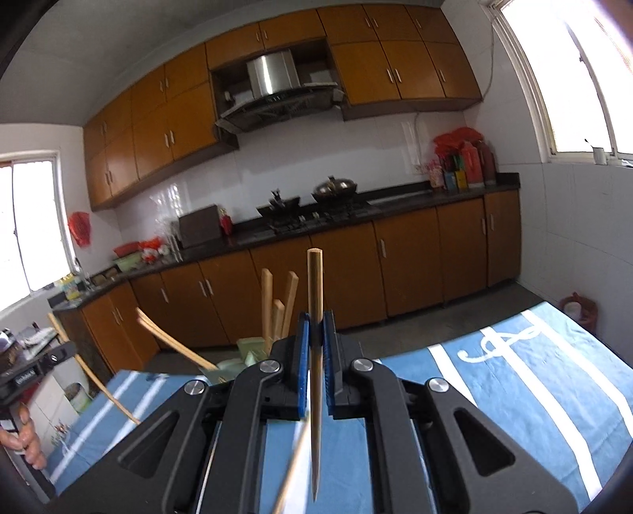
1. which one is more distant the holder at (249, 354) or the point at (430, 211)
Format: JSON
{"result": "point at (430, 211)"}
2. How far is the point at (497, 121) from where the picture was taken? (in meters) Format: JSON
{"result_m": 1.22}
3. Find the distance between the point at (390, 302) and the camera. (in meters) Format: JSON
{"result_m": 1.51}
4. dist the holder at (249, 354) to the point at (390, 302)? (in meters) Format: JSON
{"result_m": 1.30}
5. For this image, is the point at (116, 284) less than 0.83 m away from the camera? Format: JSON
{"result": false}
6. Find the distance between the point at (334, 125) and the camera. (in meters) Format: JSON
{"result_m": 1.74}
